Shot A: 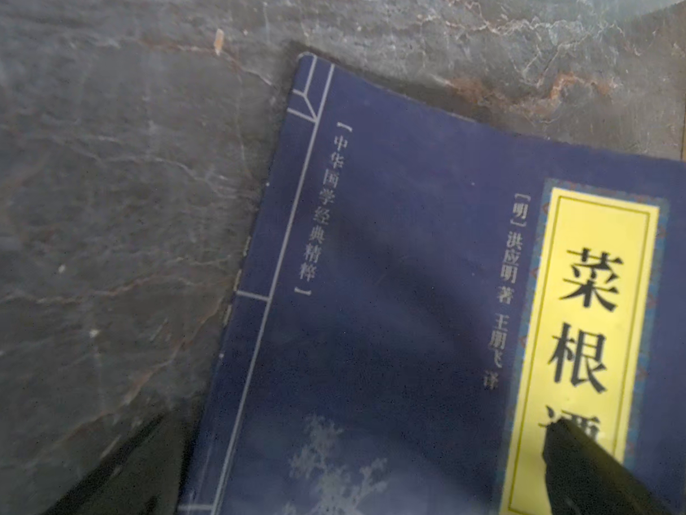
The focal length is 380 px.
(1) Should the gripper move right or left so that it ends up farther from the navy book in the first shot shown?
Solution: Left.
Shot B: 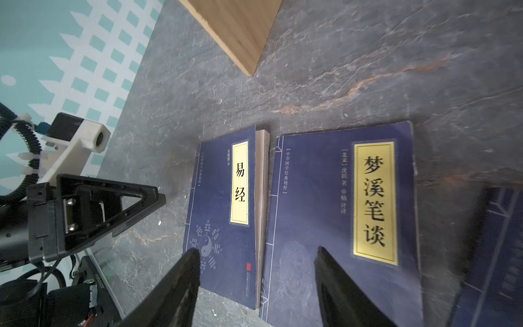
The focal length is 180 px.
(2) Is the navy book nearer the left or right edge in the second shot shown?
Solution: Right.
